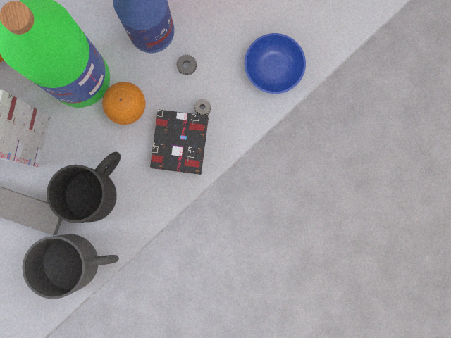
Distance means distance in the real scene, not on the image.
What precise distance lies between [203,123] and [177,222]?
30.82 inches

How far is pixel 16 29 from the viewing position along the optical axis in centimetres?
69.5

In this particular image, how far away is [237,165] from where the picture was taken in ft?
5.696

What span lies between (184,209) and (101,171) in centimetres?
14.3

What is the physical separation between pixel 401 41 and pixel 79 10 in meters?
0.992

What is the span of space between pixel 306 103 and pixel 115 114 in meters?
0.871

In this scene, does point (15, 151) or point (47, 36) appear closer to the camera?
point (47, 36)

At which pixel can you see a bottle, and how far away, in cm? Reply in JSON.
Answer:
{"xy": [52, 51], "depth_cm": 75.2}

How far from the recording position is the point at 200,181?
39.25 inches

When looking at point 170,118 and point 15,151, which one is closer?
point 15,151

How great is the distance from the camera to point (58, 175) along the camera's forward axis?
2.970 feet

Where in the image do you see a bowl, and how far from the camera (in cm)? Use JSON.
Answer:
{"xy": [275, 63], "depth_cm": 100.4}

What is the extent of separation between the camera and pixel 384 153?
1739 millimetres

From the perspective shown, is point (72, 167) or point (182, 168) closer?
point (72, 167)

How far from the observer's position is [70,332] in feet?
5.605

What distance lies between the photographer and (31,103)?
1.004 m

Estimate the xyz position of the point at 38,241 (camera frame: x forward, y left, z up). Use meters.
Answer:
(0.895, 0.238, -0.093)

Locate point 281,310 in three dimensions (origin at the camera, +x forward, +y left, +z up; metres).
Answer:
(1.713, -0.136, -0.346)

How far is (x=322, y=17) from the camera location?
1.013 meters
